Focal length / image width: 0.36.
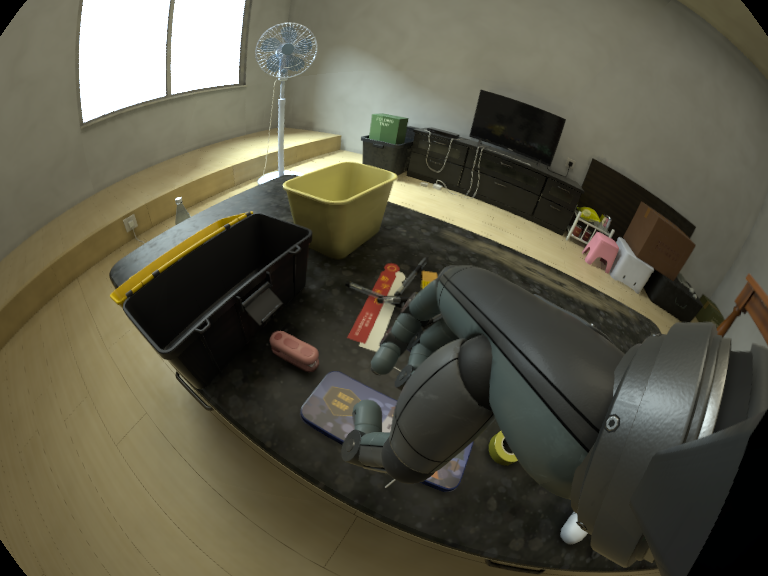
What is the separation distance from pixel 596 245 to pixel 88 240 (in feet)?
10.78

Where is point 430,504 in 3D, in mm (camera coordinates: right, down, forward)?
(52, 242, 240)

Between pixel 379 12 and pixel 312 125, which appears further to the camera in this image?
pixel 312 125

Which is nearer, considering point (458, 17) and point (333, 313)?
point (333, 313)

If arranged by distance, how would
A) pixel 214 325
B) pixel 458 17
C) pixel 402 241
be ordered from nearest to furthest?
pixel 214 325
pixel 402 241
pixel 458 17

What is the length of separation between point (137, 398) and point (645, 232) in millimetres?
2913

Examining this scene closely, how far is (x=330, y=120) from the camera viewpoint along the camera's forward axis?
265.4 cm

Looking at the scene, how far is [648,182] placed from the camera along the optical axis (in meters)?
1.51

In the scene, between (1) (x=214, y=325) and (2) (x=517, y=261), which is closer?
(1) (x=214, y=325)

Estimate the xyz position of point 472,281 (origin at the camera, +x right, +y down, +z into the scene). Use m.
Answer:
(0.037, -0.003, 0.112)

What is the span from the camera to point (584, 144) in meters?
1.69

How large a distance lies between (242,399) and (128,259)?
0.49 m

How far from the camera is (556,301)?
1.808 ft

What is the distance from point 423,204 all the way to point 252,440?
1.85 m

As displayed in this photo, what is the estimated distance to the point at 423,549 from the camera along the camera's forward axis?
456 mm

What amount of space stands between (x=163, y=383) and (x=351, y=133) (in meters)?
2.83

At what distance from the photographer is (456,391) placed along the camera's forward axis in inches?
3.19

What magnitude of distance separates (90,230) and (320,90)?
261.6 centimetres

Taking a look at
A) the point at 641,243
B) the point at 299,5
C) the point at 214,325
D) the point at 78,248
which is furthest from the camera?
the point at 299,5

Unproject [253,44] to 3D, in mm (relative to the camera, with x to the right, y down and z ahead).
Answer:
(-1396, -2604, 1903)

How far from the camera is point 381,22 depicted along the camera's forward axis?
69.98 inches

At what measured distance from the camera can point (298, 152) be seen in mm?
2264

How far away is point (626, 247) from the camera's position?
1522mm
